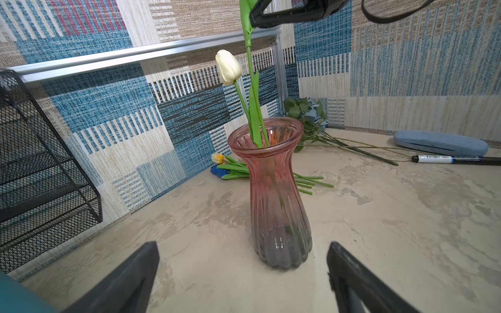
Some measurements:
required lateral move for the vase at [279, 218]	right
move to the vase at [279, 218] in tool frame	right 57 mm; down 105 mm; forward 120 mm
